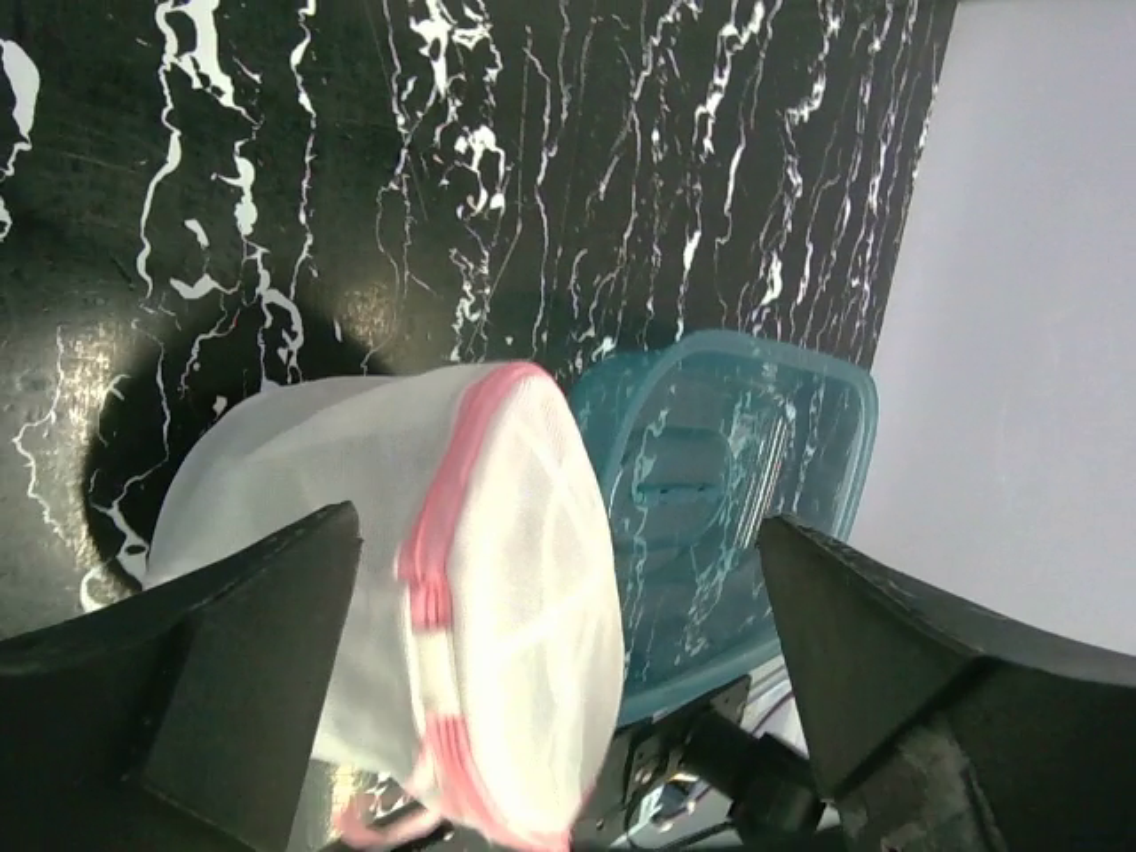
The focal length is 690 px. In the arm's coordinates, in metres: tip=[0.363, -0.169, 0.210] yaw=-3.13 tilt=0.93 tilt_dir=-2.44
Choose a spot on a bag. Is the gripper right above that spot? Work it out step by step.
Bag: pixel (478, 586)
Going straight down, the gripper lands at: (342, 425)
Offset right in the picture: about 0.002 m
Offset up in the picture: about -0.031 m
Picture right, in the arm's axes = (cos(yaw), sin(yaw)) = (cos(-3.13), sin(-3.13)) = (-1.000, -0.012)
Picture up, in the arm's axes = (-sin(yaw), cos(yaw)) = (0.012, -1.000)
Move = offset right * picture right + offset up * picture up = 0.002 * (-1.000, -0.012) + (-0.031) * (0.012, -1.000) = (-0.002, 0.031) m
Goal = tip + move = (0.363, -0.169) + (-0.002, 0.031) = (0.361, -0.138) m
Distance to move = sqrt((-0.002)^2 + 0.031^2) = 0.031 m
Lined up (within 0.02 m)? 0.031 >= 0.02, so no
